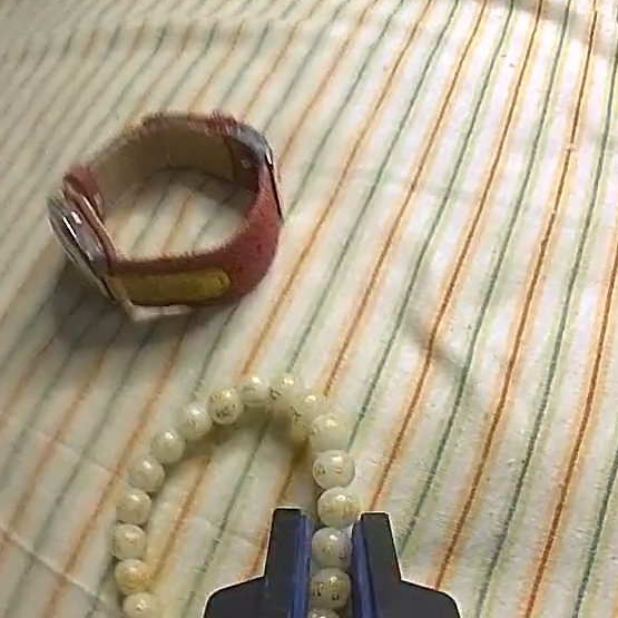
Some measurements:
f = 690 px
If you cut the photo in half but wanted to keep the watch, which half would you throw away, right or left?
right

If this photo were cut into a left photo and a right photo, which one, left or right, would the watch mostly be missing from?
right

